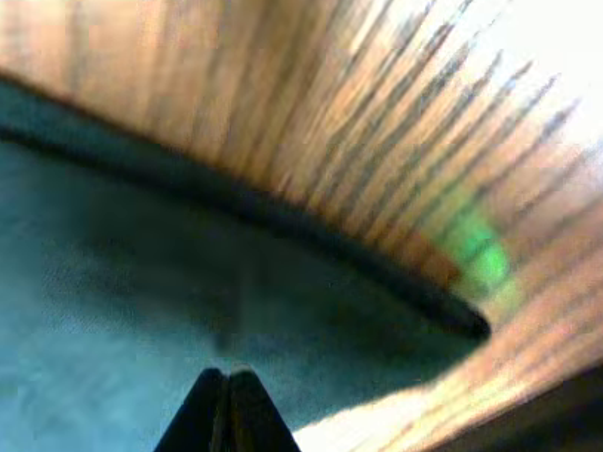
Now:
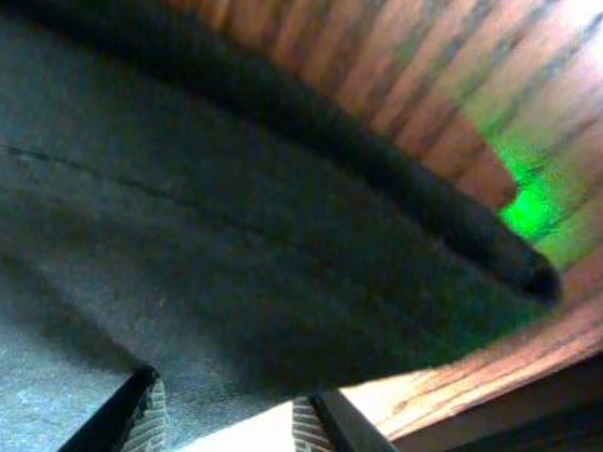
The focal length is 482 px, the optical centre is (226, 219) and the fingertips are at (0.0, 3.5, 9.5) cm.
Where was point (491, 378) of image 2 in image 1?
[474, 403]
